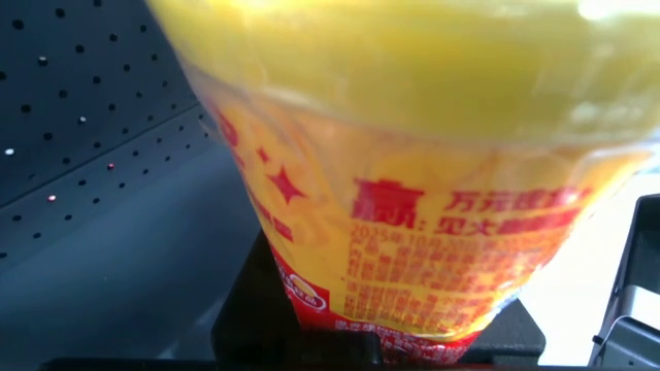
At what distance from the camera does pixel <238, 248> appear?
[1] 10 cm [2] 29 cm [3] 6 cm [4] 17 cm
[2] 29 cm
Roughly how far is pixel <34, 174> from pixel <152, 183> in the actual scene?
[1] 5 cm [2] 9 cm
[2] 9 cm
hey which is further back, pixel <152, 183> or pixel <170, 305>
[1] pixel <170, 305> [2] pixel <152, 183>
[2] pixel <152, 183>
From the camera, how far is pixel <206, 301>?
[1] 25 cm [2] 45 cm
[1] 25 cm
